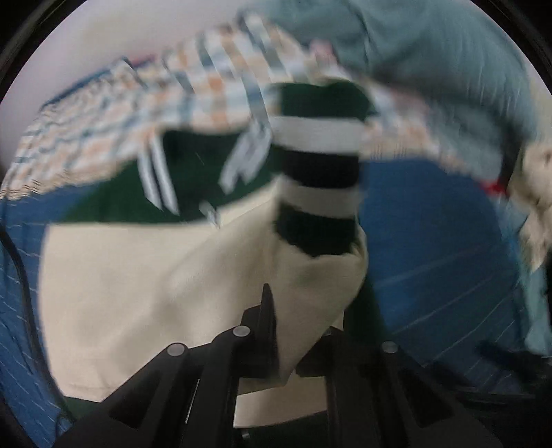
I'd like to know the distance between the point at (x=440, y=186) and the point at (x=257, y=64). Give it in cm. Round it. Approx. 47 cm.
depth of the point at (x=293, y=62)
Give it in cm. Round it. Approx. 37 cm.
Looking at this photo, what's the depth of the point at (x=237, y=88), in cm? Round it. Approx. 36 cm.
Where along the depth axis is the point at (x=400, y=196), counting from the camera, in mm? Approx. 291 mm.
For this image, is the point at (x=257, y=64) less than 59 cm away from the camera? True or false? True.
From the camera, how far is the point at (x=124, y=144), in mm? Approx. 298 mm.
